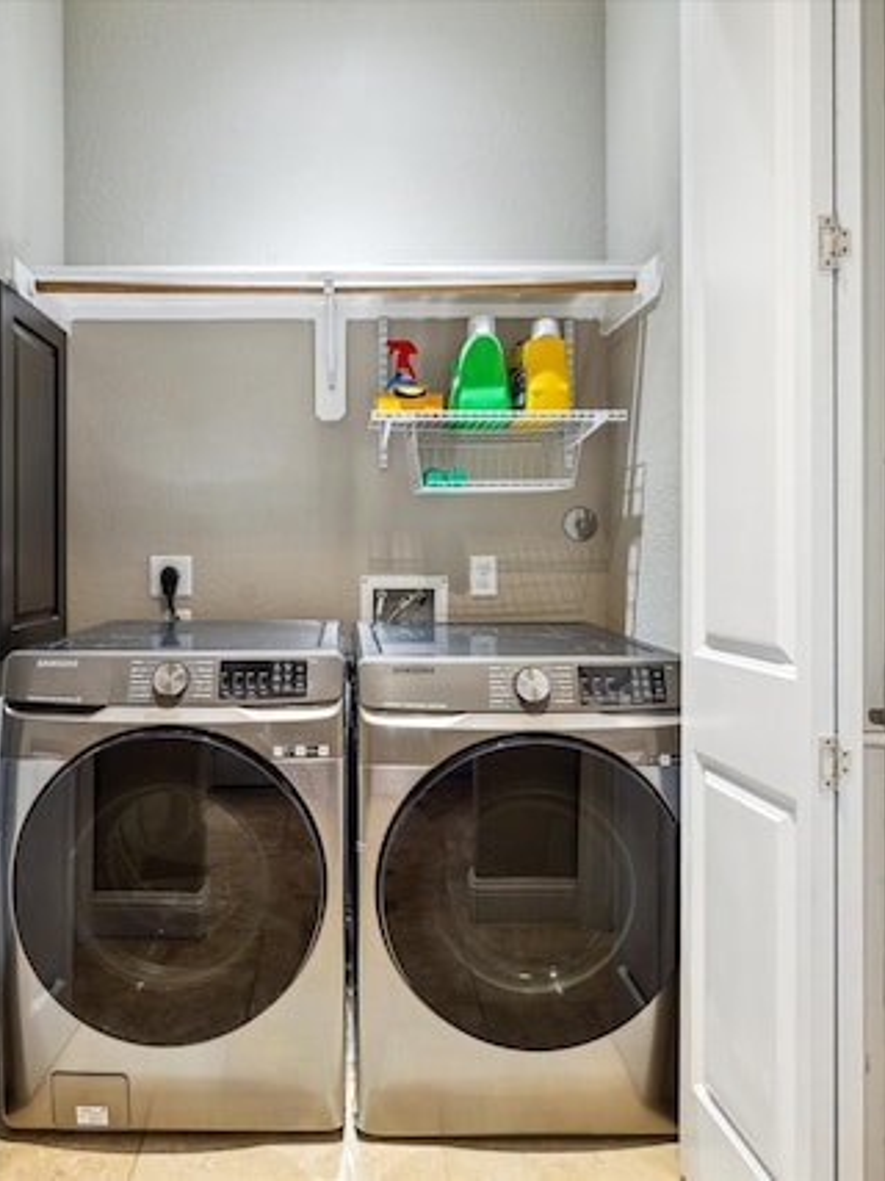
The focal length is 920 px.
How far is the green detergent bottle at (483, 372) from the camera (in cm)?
211.7
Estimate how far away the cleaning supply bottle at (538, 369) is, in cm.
213.5
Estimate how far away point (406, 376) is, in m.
2.201
